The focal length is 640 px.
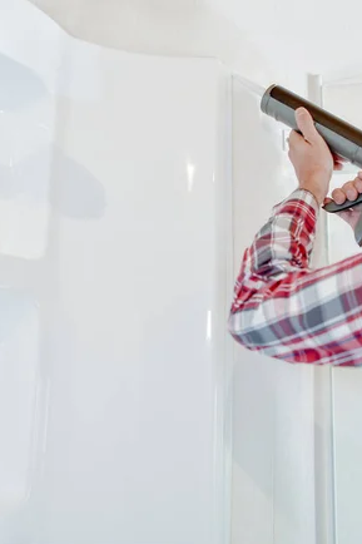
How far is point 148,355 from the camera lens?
0.88 m

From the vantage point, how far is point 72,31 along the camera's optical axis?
104 cm

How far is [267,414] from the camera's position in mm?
922

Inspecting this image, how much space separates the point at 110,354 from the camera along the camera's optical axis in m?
0.88

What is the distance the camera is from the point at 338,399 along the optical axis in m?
0.97

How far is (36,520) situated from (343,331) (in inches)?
19.4

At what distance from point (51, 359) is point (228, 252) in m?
0.29

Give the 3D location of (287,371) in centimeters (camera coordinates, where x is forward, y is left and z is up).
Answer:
(95, -16, -15)

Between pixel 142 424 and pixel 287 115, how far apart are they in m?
0.46

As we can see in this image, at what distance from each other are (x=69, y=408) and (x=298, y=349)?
378 millimetres

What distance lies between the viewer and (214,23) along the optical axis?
1092 mm

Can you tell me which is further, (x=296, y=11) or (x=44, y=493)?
(x=296, y=11)

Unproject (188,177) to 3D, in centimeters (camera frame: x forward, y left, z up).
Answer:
(94, -1, 14)

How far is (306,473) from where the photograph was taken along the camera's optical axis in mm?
952

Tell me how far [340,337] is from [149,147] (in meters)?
0.49

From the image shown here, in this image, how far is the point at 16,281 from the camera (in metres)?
0.84

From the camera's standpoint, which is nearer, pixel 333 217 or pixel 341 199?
pixel 341 199

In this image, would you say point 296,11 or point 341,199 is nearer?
point 341,199

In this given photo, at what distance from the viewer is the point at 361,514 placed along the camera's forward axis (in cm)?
93

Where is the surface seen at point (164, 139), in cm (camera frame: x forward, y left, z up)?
(95, 2, 20)

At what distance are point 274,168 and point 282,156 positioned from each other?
0.03m
